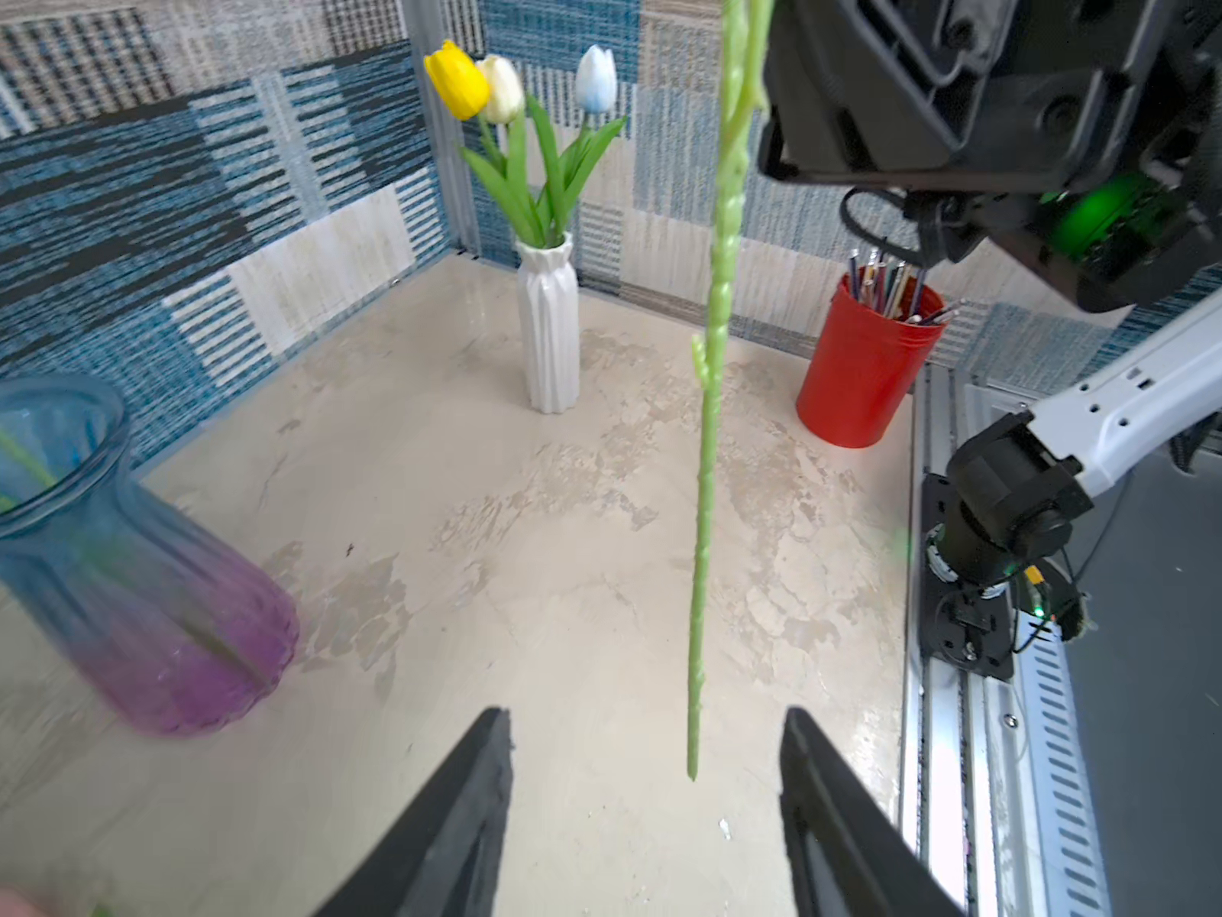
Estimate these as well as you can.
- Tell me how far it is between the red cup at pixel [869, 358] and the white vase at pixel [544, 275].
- 32.4 centimetres
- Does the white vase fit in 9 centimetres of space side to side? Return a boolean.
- True
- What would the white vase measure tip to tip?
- 17.5 centimetres
